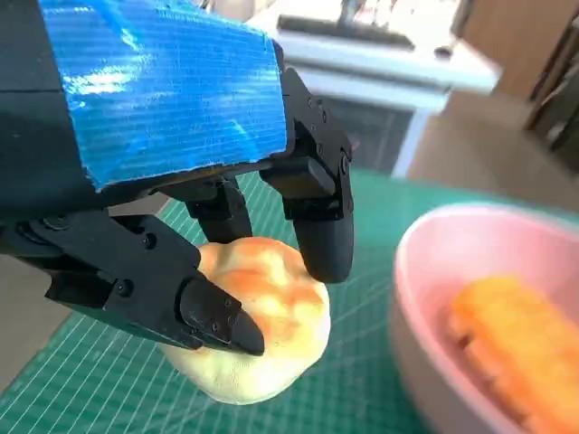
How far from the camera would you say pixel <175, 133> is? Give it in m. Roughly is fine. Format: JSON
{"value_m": 0.06}
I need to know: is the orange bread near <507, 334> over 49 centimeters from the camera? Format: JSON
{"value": false}
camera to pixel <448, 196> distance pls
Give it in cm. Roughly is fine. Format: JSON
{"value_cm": 47}
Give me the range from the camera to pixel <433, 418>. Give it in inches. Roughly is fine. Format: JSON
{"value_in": 7}
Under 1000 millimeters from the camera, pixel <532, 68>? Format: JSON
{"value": false}
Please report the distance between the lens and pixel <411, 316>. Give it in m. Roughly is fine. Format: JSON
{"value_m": 0.17}
